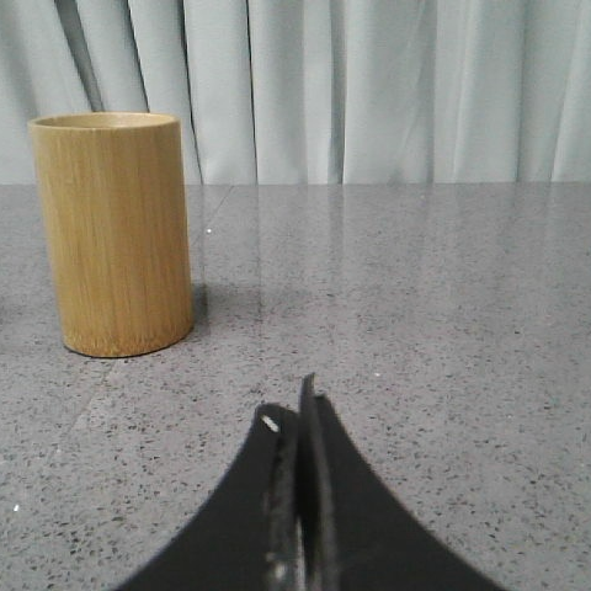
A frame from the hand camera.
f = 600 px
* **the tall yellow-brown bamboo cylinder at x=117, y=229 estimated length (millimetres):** 151
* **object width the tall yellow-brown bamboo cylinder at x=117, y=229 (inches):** 3.1
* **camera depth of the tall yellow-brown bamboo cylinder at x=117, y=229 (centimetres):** 32.4
